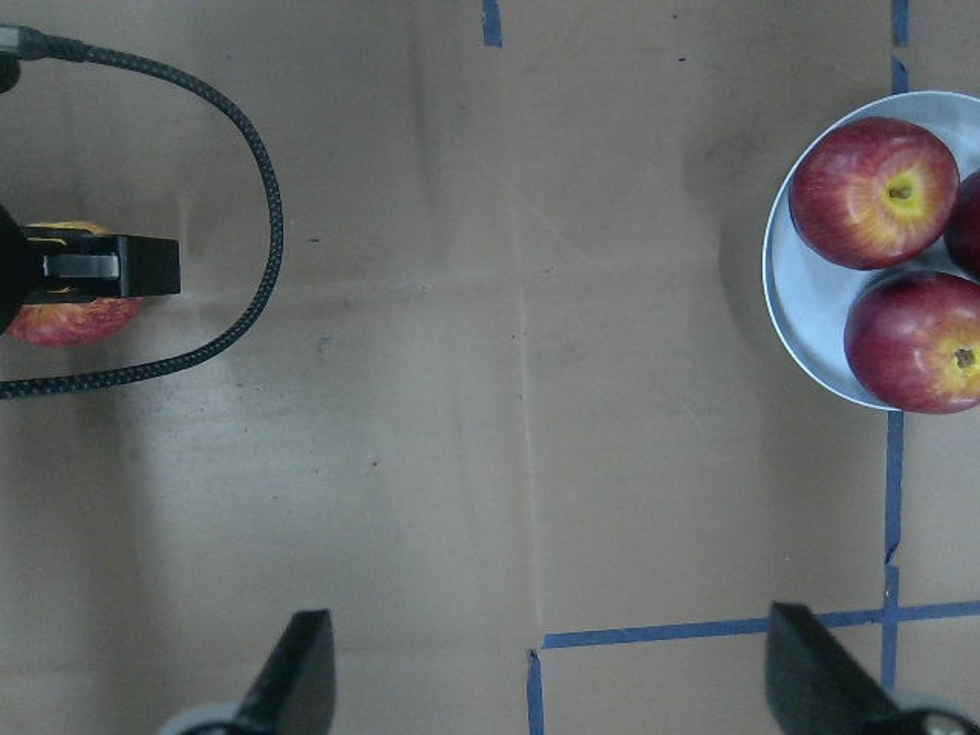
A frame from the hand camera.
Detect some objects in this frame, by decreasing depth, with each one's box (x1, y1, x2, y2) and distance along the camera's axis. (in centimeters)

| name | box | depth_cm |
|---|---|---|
| white bowl | [763, 92, 980, 410] | 43.0 |
| red apple | [844, 271, 980, 413] | 37.6 |
| red apple | [789, 116, 959, 270] | 35.6 |

